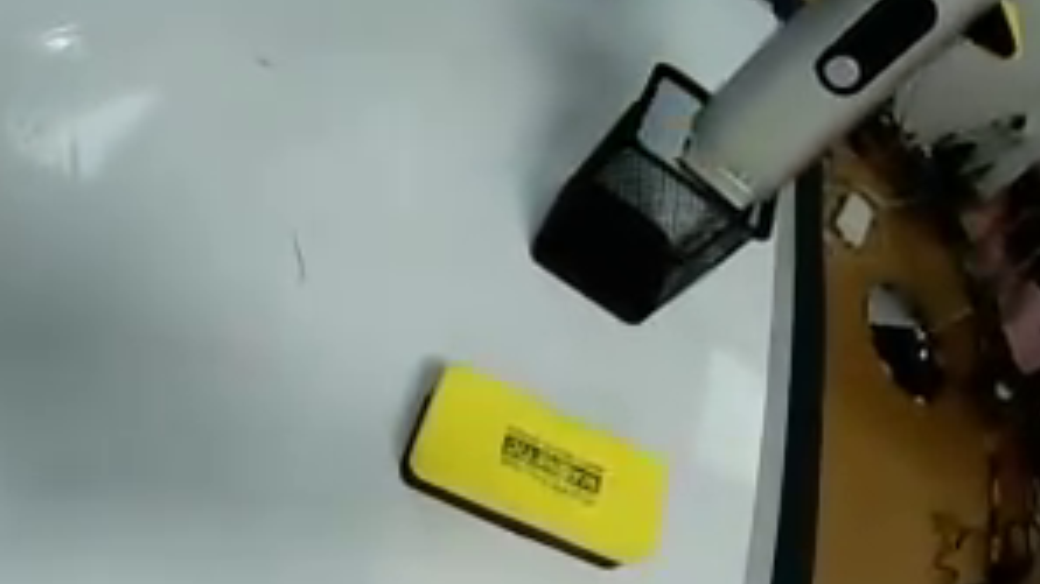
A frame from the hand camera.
What's the distance to the eraser located at (537, 466) from the camera position?
Answer: About 11.7 inches.
What's the camera's distance to the probe located at (887, 33)?
Answer: About 8.8 inches.
Please give distance of the eraser located at (537, 466) from the probe located at (887, 33).
Answer: About 8.7 inches.
